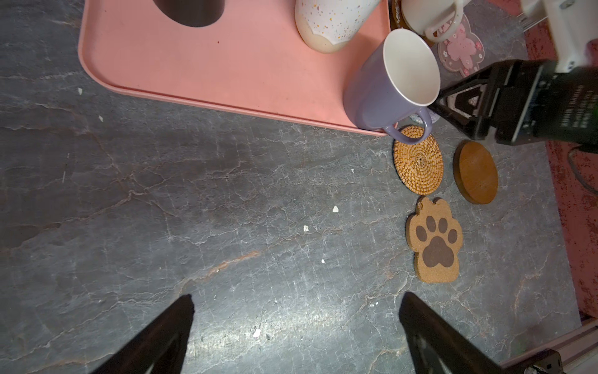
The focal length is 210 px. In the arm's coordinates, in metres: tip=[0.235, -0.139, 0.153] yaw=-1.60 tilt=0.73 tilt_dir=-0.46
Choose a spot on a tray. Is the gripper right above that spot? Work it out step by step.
Tray: at (239, 65)
Where the gripper would land: (247, 261)
Error right in the picture ≈ -0.016 m
Error up in the picture ≈ 0.216 m
Picture right, in the arm's axes = (cos(yaw), sin(yaw)) = (cos(-1.60), sin(-1.60)) = (-0.029, -1.000)
Picture up, in the arm's axes = (-sin(yaw), cos(yaw)) = (1.000, -0.029)
Move = error right × picture right + error up × picture up = -0.016 × (-0.029, -1.000) + 0.216 × (1.000, -0.029) = (0.216, 0.010) m
New position = tip + move = (0.235, -0.139) + (0.216, 0.010) = (0.451, -0.129) m
Distance to move = √(0.216² + 0.010²) = 0.216 m
Lined up (within 0.02 m)? 0.216 ≥ 0.02, so no
